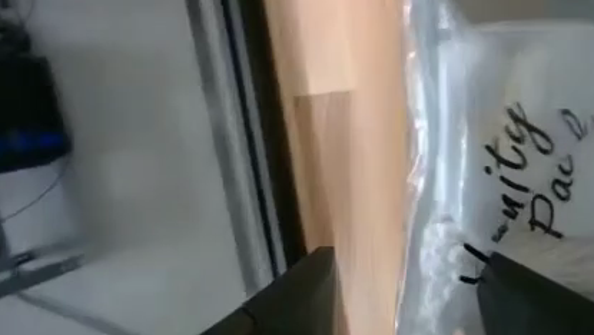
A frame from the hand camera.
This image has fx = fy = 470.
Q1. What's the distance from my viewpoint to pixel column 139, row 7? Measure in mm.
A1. 1655 mm

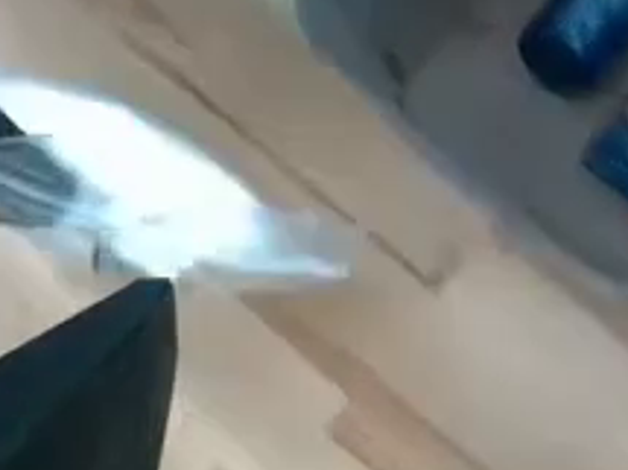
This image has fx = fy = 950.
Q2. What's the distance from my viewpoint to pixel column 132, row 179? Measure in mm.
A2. 217 mm

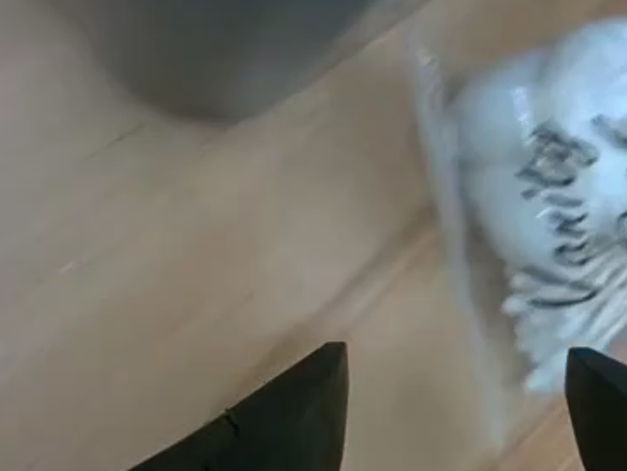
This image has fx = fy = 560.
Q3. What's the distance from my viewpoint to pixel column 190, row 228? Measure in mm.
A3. 122 mm

